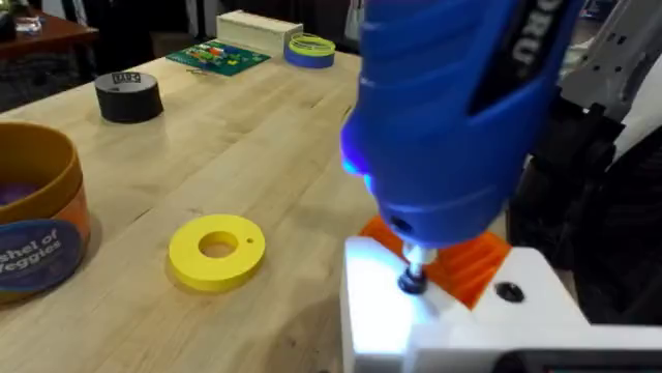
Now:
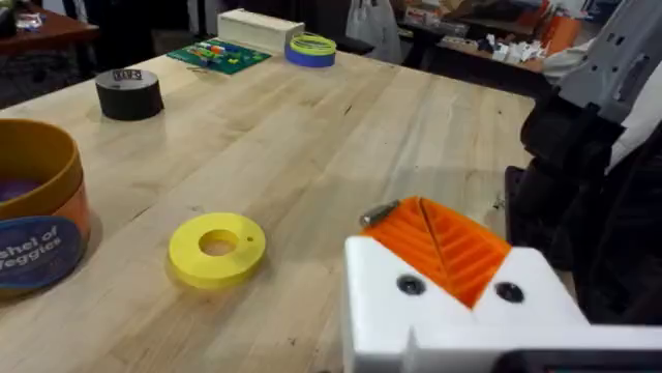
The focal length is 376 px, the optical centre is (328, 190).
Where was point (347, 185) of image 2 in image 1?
[346, 186]
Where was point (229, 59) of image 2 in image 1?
[228, 61]
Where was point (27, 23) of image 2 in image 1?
[26, 26]
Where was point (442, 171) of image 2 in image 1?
hidden
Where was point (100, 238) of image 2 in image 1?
[100, 241]
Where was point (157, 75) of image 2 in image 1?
[156, 77]
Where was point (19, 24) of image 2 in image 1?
[18, 28]
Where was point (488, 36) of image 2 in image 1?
hidden
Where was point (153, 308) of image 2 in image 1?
[153, 310]
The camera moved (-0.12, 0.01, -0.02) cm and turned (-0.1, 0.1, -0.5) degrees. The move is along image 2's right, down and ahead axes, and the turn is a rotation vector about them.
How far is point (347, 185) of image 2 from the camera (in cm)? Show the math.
Same point in image 1: (346, 186)
Lens distortion: small
Corrected for the turn = (346, 186) rotated by (0.1, -0.1, 0.5) degrees = (345, 185)
Parallax in x = 345 - 347 = -2 px, too small to triangulate
Depth: about 49.6 cm
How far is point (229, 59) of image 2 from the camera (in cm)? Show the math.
Same point in image 1: (228, 61)
Lens distortion: small
Corrected for the turn = (228, 61) rotated by (0.1, -0.1, 0.5) degrees = (228, 59)
Parallax in x = 228 - 229 = -1 px, too small to triangulate
Depth: about 81.4 cm
